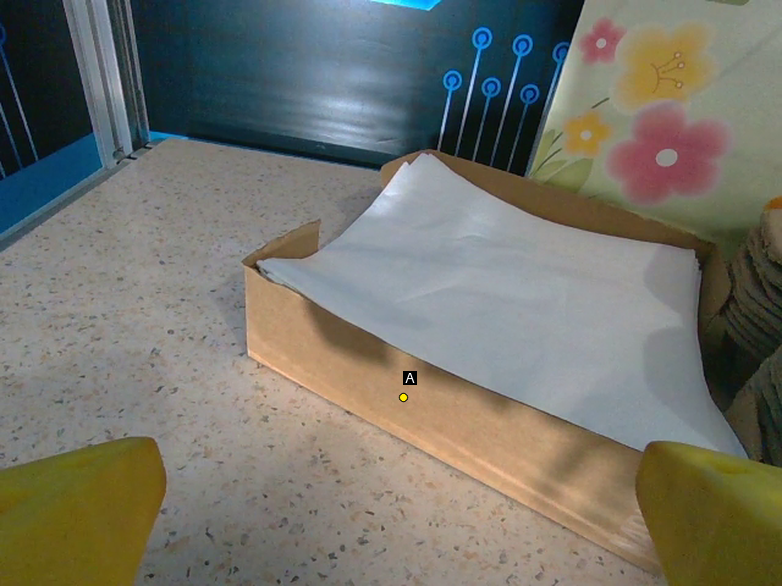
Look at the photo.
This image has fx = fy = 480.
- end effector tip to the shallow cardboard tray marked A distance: 0.102 m
